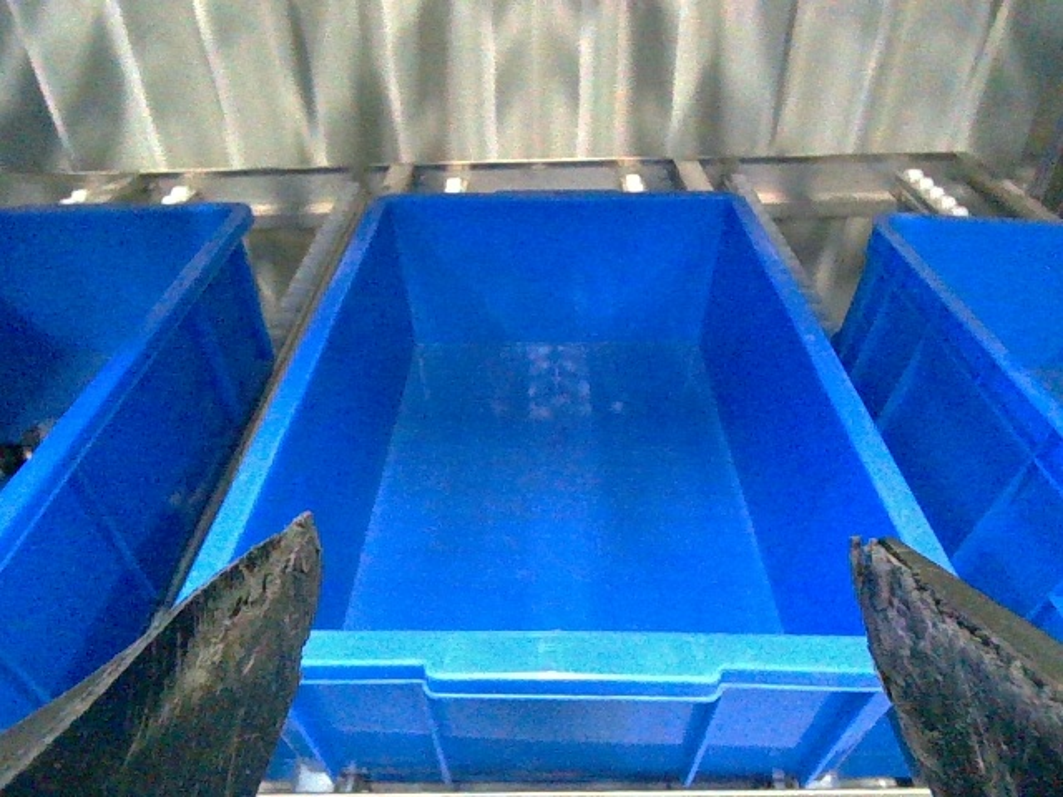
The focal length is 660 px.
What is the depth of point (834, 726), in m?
0.33
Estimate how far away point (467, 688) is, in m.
0.28
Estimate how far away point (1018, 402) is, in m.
0.41
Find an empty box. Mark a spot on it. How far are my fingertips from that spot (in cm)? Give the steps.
Where the fingertips would meet: pixel (583, 554), depth ≈ 10.0 cm
Empty box: pixel (575, 449), depth ≈ 63.7 cm
Forward = object depth - fingertip depth = 63.7 - 10.0 = 53.7 cm
Right of the fingertips ≈ 3.4 cm
Down from the fingertips ≈ 1.9 cm
Distance = √(forward² + right² + down²) = √(53.7² + 3.4² + 1.9²) = 53.8 cm
